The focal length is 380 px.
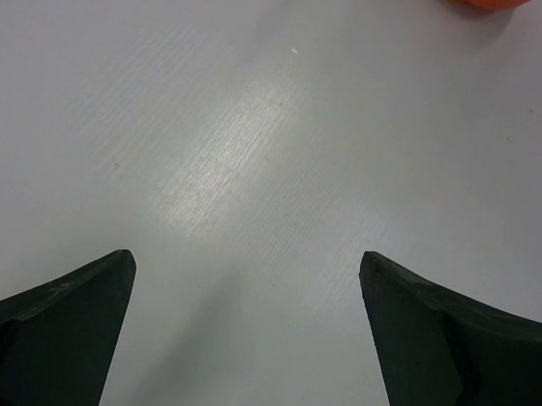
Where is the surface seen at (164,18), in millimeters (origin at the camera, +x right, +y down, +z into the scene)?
(-80, -137, 283)

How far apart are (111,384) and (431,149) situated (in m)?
0.325

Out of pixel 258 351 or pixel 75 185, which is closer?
pixel 75 185

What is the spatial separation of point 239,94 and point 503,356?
0.873 feet

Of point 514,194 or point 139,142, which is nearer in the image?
point 139,142

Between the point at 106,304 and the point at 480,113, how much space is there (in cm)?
38.1

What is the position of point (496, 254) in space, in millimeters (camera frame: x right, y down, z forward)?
(217, 50, 366)

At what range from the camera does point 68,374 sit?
9.8cm

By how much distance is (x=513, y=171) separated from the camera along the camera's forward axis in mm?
382

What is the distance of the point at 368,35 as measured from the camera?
34.0 centimetres

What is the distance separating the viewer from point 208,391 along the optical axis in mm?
268

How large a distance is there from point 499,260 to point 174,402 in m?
0.320

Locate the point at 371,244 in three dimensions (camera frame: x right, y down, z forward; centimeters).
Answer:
(8.5, 3.5, 32.2)

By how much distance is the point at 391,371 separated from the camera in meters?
0.115

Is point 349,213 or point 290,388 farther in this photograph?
point 349,213

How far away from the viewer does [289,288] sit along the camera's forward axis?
0.968 feet

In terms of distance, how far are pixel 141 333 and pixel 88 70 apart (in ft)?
0.616

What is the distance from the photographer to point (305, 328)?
296mm

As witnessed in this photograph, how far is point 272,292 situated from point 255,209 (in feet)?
0.215

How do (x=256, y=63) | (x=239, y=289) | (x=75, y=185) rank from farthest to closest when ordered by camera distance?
(x=256, y=63) > (x=239, y=289) > (x=75, y=185)

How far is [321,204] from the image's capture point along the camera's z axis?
1.019 feet

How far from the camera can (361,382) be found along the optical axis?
0.308m

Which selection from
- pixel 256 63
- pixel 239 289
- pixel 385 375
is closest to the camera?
pixel 385 375
